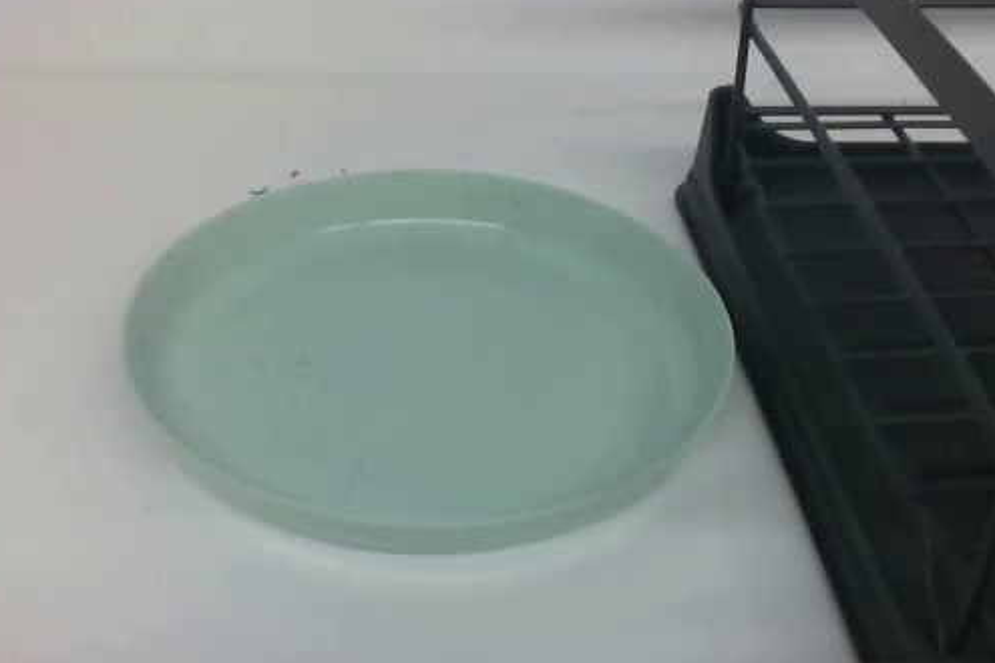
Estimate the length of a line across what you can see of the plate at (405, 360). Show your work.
Actual size: about 19.5 cm
Edges: (129, 361), (732, 361)
Size in pixels = 732 - 129 = 603 px
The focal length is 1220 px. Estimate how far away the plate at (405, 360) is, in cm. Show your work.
Distance = focal length * actual size / size in pixels = 1220 * 19.5 / 603 = 39.5 cm
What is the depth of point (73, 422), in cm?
38.0
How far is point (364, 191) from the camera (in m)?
0.48
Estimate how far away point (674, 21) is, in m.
0.56
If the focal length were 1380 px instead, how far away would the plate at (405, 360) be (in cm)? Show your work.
Distance = focal length * actual size / size in pixels = 1380 * 19.5 / 603 = 44.6 cm
